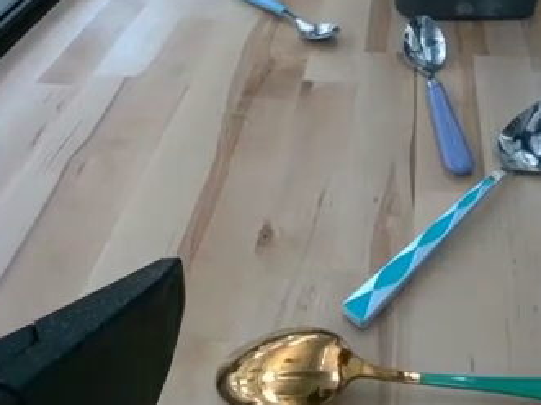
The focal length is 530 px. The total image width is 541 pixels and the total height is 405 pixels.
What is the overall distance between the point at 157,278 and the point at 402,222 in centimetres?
22.4

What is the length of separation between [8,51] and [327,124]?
308mm

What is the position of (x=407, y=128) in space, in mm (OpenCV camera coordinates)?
(95, -51, 355)

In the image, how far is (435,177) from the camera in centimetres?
32.0

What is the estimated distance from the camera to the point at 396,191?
316mm

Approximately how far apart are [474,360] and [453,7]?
318mm

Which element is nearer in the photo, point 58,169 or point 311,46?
point 58,169

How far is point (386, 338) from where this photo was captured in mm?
253

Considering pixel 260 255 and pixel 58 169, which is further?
pixel 58 169

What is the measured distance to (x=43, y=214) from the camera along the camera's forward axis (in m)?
0.341

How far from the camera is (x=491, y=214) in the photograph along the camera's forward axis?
0.294 metres

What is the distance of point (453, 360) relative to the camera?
24.1 centimetres

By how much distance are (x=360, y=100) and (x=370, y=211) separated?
0.360 feet

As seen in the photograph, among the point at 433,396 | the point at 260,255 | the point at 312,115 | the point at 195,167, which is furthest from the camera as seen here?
the point at 312,115

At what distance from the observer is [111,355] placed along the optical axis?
3.21 inches

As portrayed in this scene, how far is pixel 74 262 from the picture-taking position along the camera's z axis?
312 millimetres

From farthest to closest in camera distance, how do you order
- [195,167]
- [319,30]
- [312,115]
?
[319,30]
[312,115]
[195,167]

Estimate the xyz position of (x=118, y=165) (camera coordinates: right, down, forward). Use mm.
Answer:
(-100, -25, 365)

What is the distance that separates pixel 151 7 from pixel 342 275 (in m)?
0.364

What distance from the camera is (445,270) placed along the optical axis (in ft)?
0.898

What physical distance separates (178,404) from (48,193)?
17.7cm

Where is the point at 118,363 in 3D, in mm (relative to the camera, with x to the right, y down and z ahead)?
(-23, 24, 83)
